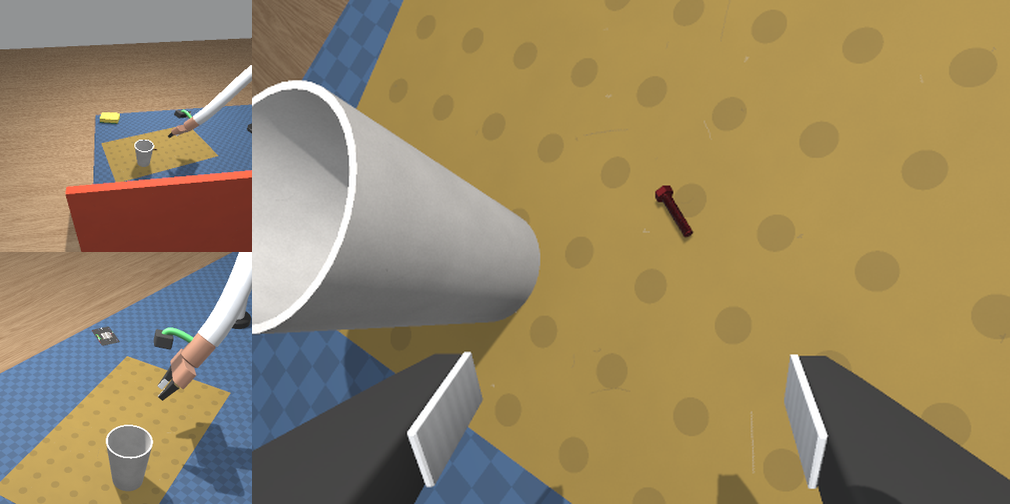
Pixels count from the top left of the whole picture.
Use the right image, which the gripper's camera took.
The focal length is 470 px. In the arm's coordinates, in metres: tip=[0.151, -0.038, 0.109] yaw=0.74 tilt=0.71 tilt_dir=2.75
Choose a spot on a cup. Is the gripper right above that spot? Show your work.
Cup: pixel (387, 235)
Going straight down, the gripper lands at: (749, 370)
Error right in the image ≈ -0.100 m
Error up in the image ≈ 0.044 m
Image right, in the arm's axes = (cos(yaw), sin(yaw)) = (cos(0.74), sin(0.74)) = (0.738, 0.674)
Image up, in the arm's axes = (-sin(yaw), cos(yaw)) = (-0.674, 0.738)
Move = error right · image right + error up · image up = -0.100 · (0.738, 0.674) + 0.044 · (-0.674, 0.738) = (-0.103, -0.035) m
Target = tip + move = (0.151, -0.038) + (-0.103, -0.035) = (0.048, -0.073) m
Distance to move = √((-0.103)² + (-0.035)²) = 0.109 m
Lined up (within 0.02 m)? 0.109 ≥ 0.02, so no
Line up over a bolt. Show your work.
Bolt: pixel (674, 209)
Going straight down, the gripper lands at: (749, 370)
Error right in the image ≈ -0.033 m
Error up in the image ≈ 0.072 m
Image right, in the arm's axes = (cos(yaw), sin(yaw)) = (cos(0.74), sin(0.74)) = (0.738, 0.674)
Image up, in the arm's axes = (-sin(yaw), cos(yaw)) = (-0.674, 0.738)
Move = error right · image right + error up · image up = -0.033 · (0.738, 0.674) + 0.072 · (-0.674, 0.738) = (-0.073, 0.031) m
Target = tip + move = (0.151, -0.038) + (-0.073, 0.031) = (0.078, -0.007) m
Distance to move = √((-0.073)² + 0.031²) = 0.079 m
Lined up before the move (within 0.02 m)? 0.079 ≥ 0.02, so no
